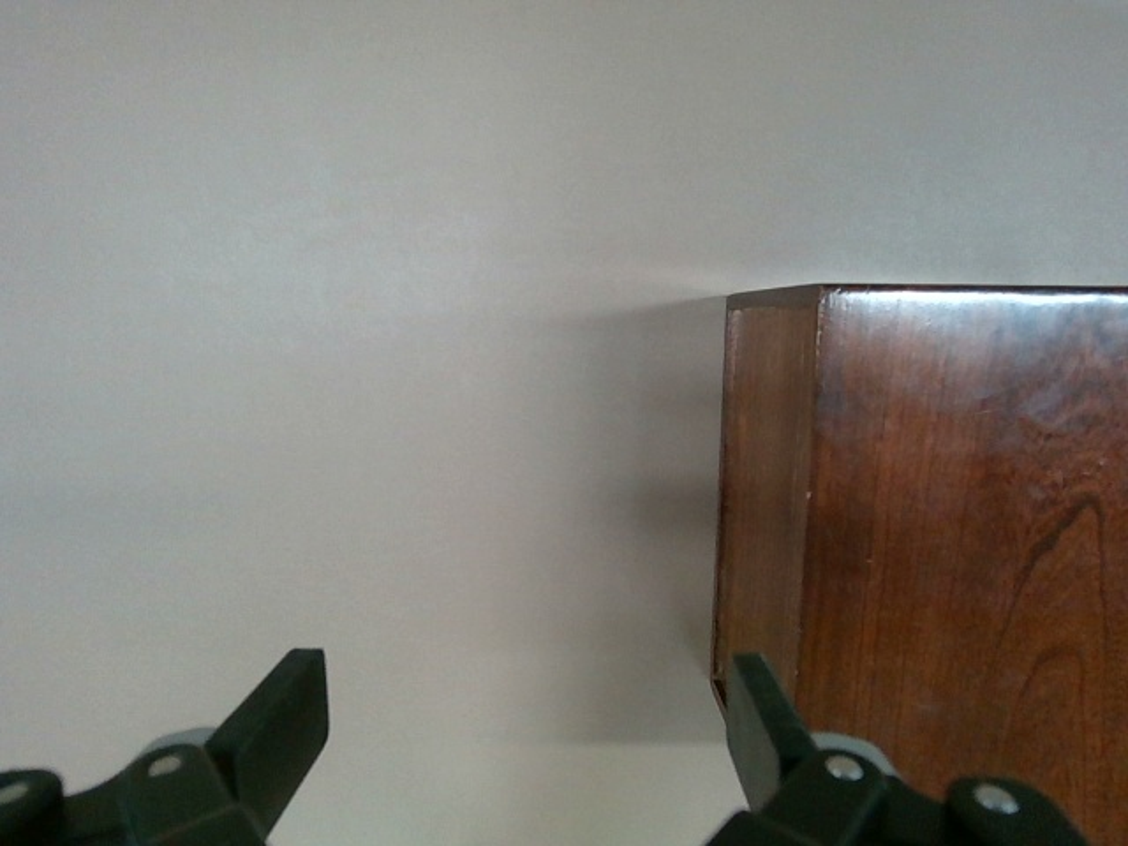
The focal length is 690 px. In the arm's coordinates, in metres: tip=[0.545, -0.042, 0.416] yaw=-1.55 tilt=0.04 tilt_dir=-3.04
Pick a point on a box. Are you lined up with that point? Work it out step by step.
Box: pixel (950, 531)
Going straight down, the gripper lands at: (556, 440)
Offset right in the picture ≈ 0.225 m
Offset up in the picture ≈ -0.027 m
Picture right, in the arm's axes = (cos(yaw), sin(yaw)) = (cos(-1.55), sin(-1.55)) = (0.021, -1.000)
Picture up, in the arm's axes = (-sin(yaw), cos(yaw)) = (1.000, 0.021)
Move = offset right * picture right + offset up * picture up = 0.225 * (0.021, -1.000) + (-0.027) * (1.000, 0.021) = (-0.022, -0.226) m
New position = tip + move = (0.545, -0.042) + (-0.022, -0.226) = (0.523, -0.268) m
Length of the move = sqrt((-0.022)^2 + (-0.226)^2) = 0.227 m
Lined up (within 0.02 m)? 0.227 >= 0.02, so no
